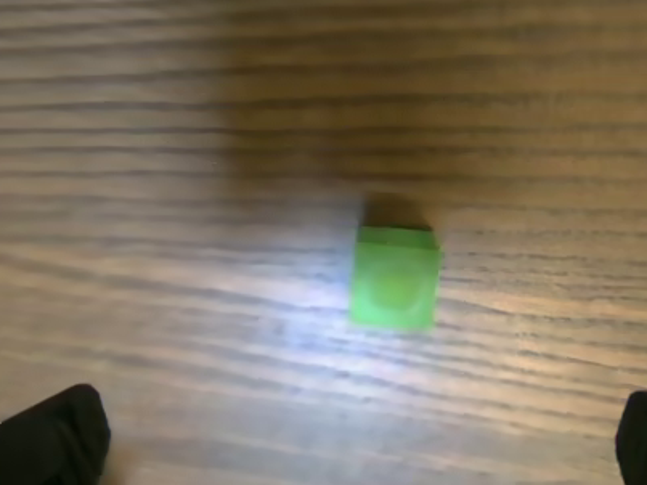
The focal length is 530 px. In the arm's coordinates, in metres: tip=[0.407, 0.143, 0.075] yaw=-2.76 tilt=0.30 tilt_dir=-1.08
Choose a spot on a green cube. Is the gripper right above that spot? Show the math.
Green cube: pixel (398, 256)
Where the gripper would land: (370, 309)
Error right in the picture ~ 0.008 m
Error up in the picture ~ 0.017 m
Picture right, in the arm's axes = (cos(yaw), sin(yaw)) = (cos(-2.76), sin(-2.76)) = (-0.928, -0.372)
Picture up, in the arm's axes = (-sin(yaw), cos(yaw)) = (0.372, -0.928)
Move = error right * picture right + error up * picture up = 0.008 * (-0.928, -0.372) + 0.017 * (0.372, -0.928) = (-0.001, -0.019) m
Goal = tip + move = (0.407, 0.143) + (-0.001, -0.019) = (0.406, 0.124) m
Length of the move = sqrt((-0.001)**2 + (-0.019)**2) = 0.019 m
Lined up (within 0.02 m)? 0.019 < 0.02, so yes
